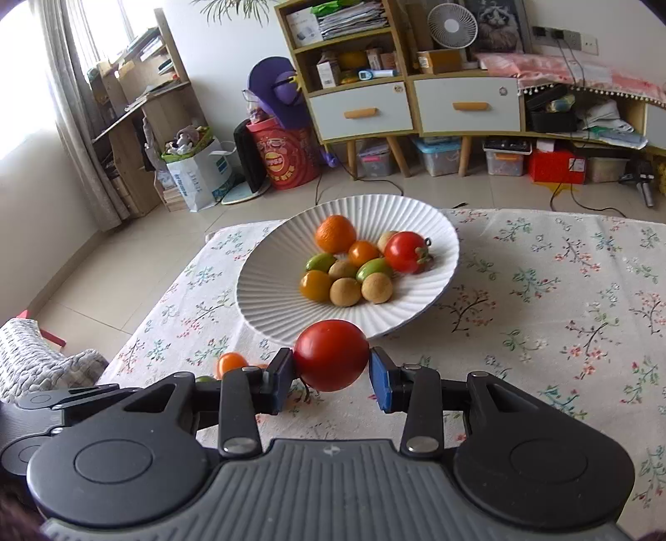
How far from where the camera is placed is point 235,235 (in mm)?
460

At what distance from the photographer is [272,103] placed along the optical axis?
42.25 inches

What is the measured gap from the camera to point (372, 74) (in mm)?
901

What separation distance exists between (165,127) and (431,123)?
135.1cm

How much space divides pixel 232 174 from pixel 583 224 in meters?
1.618

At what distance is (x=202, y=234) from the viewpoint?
4.307 feet

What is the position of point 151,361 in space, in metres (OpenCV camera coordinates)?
(-0.207, 0.091, 0.308)

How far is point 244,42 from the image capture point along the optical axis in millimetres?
1075

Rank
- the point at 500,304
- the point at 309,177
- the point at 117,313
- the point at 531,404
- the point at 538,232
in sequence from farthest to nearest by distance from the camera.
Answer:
the point at 309,177, the point at 117,313, the point at 538,232, the point at 500,304, the point at 531,404

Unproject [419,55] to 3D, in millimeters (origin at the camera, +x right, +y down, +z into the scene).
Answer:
(296, -755, 796)

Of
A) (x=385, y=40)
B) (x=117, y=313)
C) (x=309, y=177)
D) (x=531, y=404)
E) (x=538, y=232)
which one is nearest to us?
(x=531, y=404)

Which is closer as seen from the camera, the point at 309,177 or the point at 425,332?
the point at 425,332

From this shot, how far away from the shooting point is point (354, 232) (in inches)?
12.01

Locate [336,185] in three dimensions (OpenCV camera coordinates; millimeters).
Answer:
(26, -401, 1241)

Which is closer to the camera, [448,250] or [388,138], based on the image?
[448,250]

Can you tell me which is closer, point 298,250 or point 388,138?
point 298,250

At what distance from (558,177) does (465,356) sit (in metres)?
1.061

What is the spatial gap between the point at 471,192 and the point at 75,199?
7.902ft

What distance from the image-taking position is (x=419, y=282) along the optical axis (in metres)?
0.245

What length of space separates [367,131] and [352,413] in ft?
3.449

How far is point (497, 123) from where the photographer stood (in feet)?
2.728

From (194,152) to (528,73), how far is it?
1.448 m

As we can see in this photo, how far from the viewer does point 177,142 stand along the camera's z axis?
128.6cm
